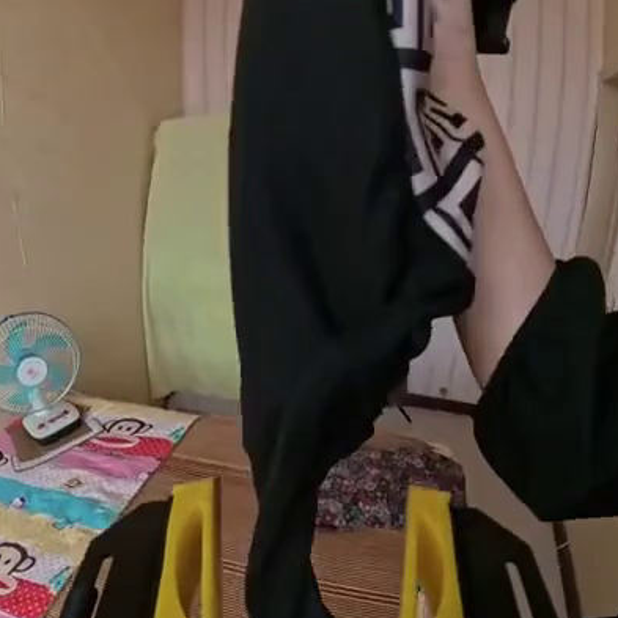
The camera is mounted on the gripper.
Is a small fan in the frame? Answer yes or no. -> yes
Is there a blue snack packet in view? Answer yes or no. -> no
